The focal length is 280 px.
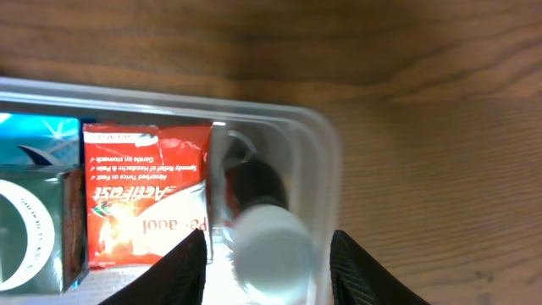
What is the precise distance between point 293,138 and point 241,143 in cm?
3.9

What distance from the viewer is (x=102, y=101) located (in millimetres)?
178

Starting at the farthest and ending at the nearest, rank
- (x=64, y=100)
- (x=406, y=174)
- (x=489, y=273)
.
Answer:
1. (x=489, y=273)
2. (x=406, y=174)
3. (x=64, y=100)

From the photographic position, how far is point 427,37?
217 mm

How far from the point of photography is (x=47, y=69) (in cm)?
17.2

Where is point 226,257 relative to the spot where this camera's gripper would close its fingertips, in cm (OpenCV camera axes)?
(-3.1, 4.5, 11.1)

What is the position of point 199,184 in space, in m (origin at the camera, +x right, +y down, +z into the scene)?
(-0.039, 0.019, 0.157)

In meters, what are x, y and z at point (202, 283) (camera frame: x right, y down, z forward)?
(-0.021, 0.043, 0.089)

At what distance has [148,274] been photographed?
0.063 meters

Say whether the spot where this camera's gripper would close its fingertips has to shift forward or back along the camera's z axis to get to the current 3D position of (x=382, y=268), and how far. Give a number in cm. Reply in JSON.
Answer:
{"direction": "back", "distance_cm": 2.7}

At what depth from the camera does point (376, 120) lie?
8.58 inches

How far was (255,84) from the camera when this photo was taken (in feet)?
0.647

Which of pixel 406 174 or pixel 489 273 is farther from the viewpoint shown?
pixel 489 273

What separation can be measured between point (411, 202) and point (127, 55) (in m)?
0.245

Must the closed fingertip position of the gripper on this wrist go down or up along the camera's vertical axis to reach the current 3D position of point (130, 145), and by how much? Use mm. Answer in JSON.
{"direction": "up", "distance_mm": 38}

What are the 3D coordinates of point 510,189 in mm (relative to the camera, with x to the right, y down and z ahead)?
(221, 35, 249)

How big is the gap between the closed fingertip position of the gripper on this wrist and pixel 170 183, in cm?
8.3

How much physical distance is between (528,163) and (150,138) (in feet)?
1.049

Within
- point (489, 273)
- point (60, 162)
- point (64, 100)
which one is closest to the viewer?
point (60, 162)

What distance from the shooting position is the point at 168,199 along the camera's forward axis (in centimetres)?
15.5

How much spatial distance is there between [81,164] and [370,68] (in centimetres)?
20.5

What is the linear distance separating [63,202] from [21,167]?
1.20 inches

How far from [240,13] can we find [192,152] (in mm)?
104

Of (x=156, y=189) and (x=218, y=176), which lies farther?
(x=218, y=176)

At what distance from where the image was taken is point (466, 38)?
223mm

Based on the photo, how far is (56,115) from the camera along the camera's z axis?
5.81 inches

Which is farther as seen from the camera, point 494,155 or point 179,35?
point 494,155
